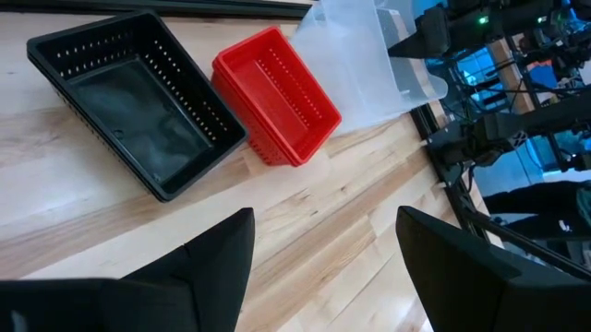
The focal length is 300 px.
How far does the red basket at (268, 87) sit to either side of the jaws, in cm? left: 5.5 cm
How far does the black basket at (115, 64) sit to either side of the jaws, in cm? left: 20.5 cm
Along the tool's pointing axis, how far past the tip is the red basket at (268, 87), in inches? about 13.7 in
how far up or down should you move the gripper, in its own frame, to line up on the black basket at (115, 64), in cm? up: 5.3 cm
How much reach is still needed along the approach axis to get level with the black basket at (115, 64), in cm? about 23.6 cm
